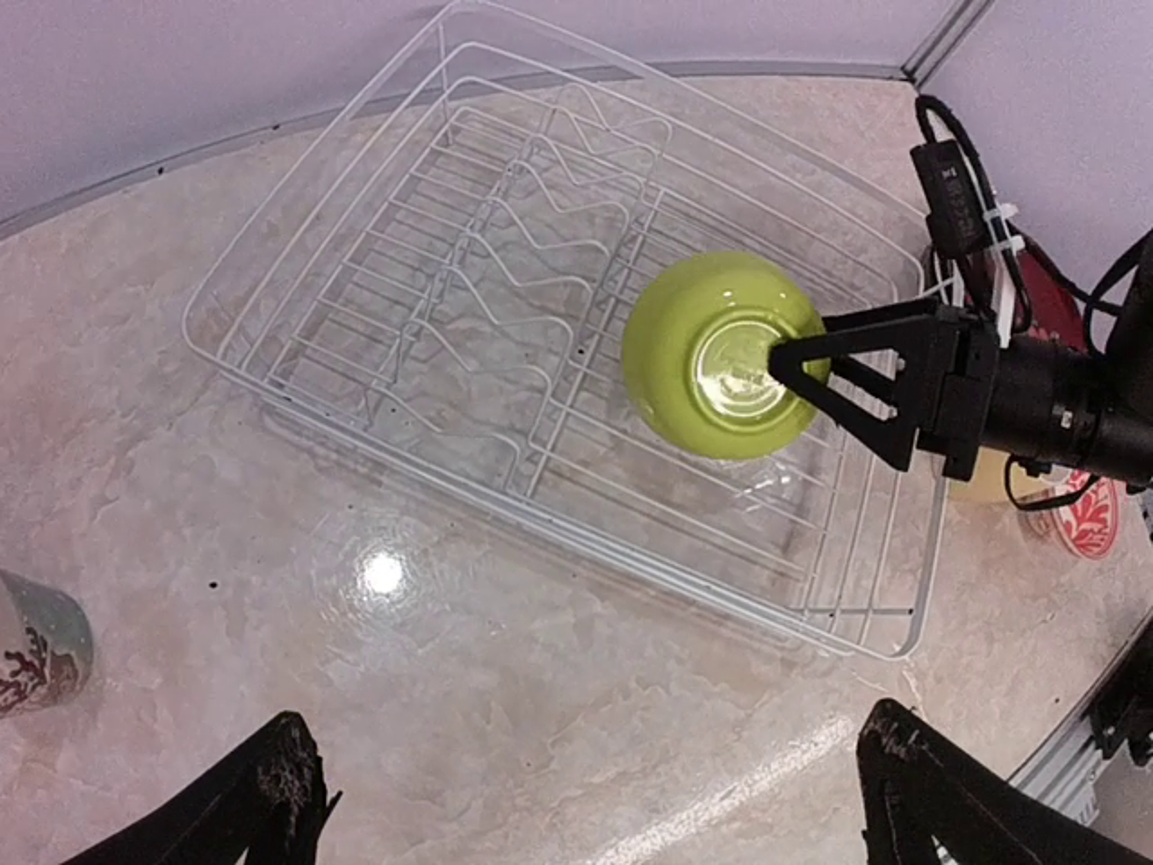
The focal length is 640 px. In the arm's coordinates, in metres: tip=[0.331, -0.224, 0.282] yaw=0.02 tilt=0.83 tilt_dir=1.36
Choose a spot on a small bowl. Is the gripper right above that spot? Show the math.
Small bowl: at (703, 328)
Spot straight below the gripper: (472, 683)
Gap right in the picture ≈ 0.090 m
Gap up in the picture ≈ 0.155 m
Picture right, in the arm's axes = (cos(yaw), sin(yaw)) = (cos(0.02), sin(0.02)) = (1.000, 0.020)
Picture up, in the arm's axes = (-sin(yaw), cos(yaw)) = (-0.020, 1.000)
Move = gap right · picture right + gap up · picture up = 0.090 · (1.000, 0.020) + 0.155 · (-0.020, 1.000) = (0.087, 0.157) m
Target = tip + move = (0.331, -0.224) + (0.087, 0.157) = (0.418, -0.067) m
Distance to move = √(0.087² + 0.157²) = 0.179 m
Lined up (within 0.02 m)? 0.179 ≥ 0.02, so no
